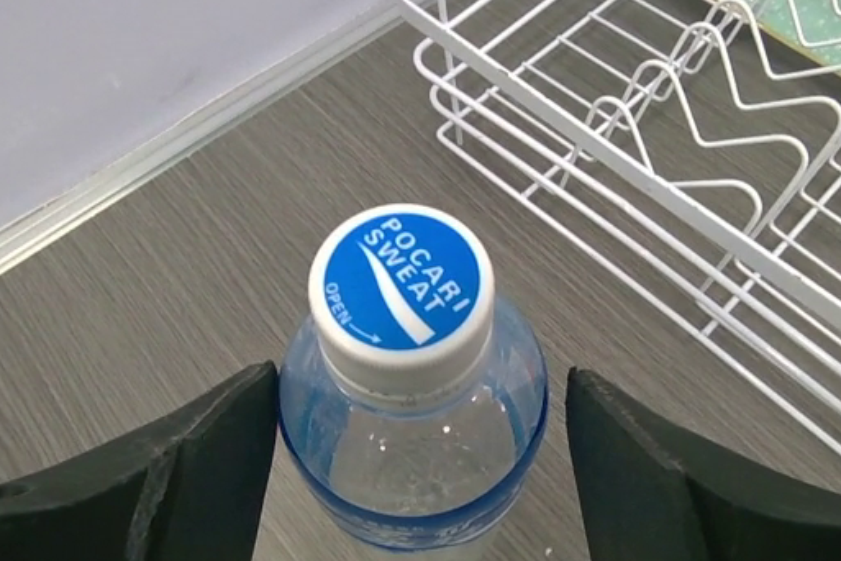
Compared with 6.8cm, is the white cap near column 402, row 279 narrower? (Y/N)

Y.

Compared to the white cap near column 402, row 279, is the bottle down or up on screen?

down

